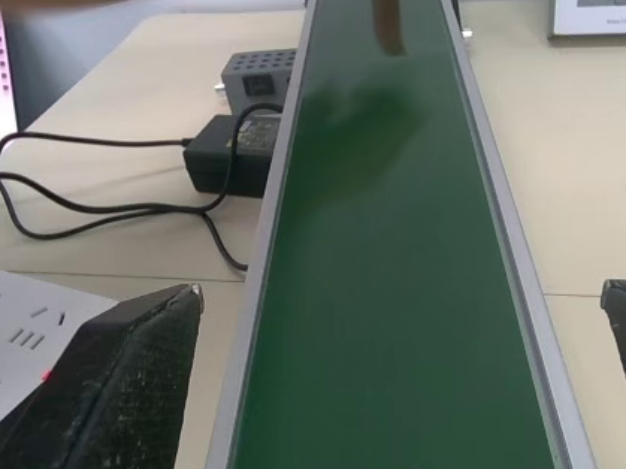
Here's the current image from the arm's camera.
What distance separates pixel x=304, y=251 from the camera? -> 202 mm.
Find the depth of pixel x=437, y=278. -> 184 mm.
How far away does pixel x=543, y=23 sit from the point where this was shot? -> 537 mm.
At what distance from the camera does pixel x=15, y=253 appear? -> 389 mm.
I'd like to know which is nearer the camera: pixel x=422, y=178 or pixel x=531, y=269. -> Pixel x=531, y=269.
